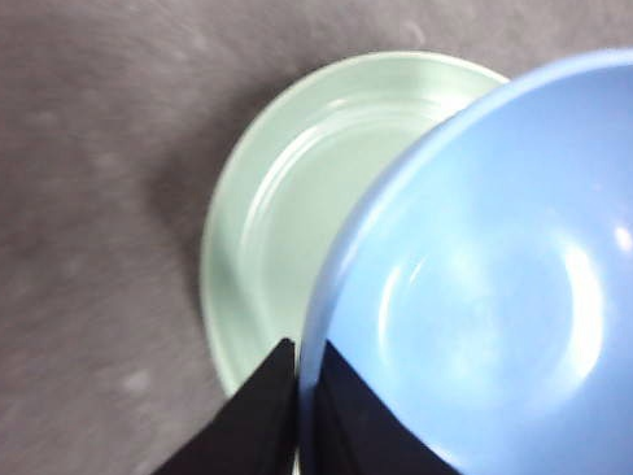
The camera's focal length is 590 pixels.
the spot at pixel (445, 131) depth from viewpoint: 10.7cm
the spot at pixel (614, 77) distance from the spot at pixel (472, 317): 7.2cm
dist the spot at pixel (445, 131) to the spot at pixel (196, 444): 6.7cm
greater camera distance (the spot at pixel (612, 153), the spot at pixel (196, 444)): the spot at pixel (612, 153)
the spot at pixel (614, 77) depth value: 12.8cm
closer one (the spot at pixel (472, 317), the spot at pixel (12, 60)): the spot at pixel (472, 317)
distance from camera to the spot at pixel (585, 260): 16.7cm
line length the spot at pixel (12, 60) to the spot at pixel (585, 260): 22.8cm
